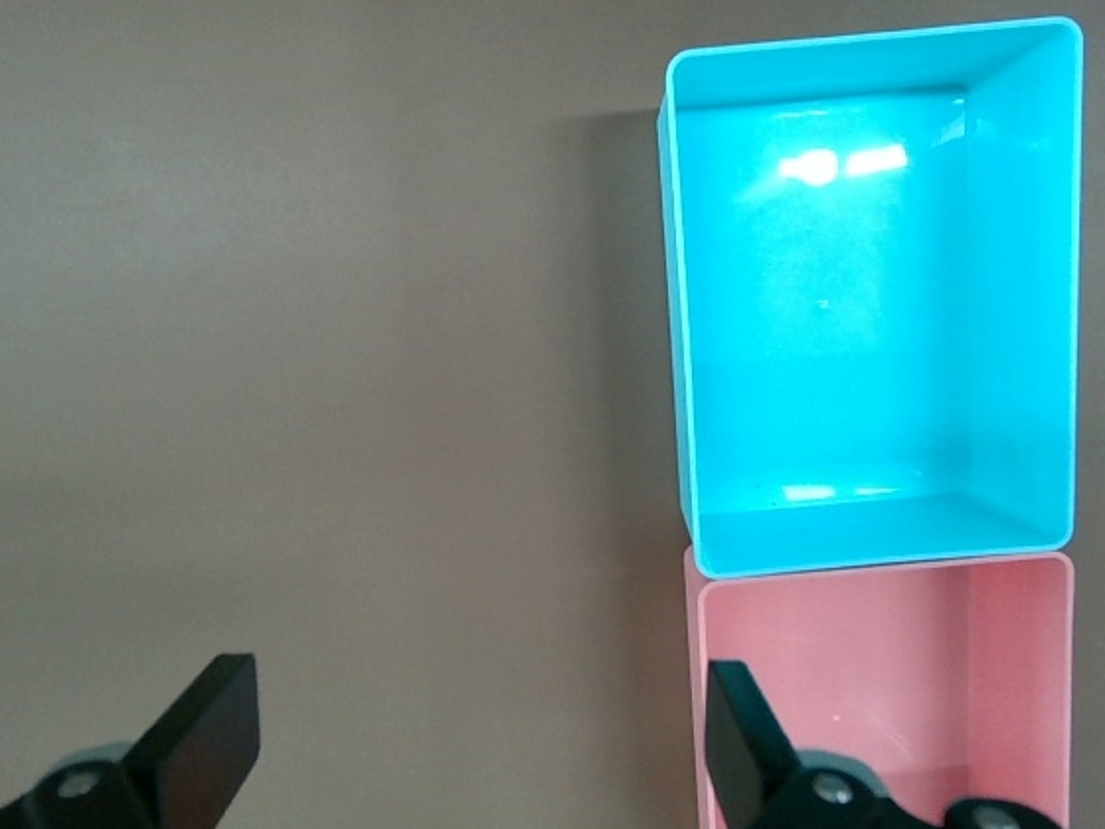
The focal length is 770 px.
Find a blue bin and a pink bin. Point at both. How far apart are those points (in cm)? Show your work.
Blue bin: pixel (870, 192), depth ≈ 54.8 cm
Pink bin: pixel (926, 671), depth ≈ 59.0 cm
Gap in the image plane ≈ 36.5 cm
Depth gap = 59.0 − 54.8 = 4.2 cm
Straight-line distance = √(gap in the image plane² + depth gap²) = √(36.5² + 4.2²) = 36.7 cm
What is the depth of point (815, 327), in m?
0.563
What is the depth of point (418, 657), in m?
0.597
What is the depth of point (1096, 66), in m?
0.532
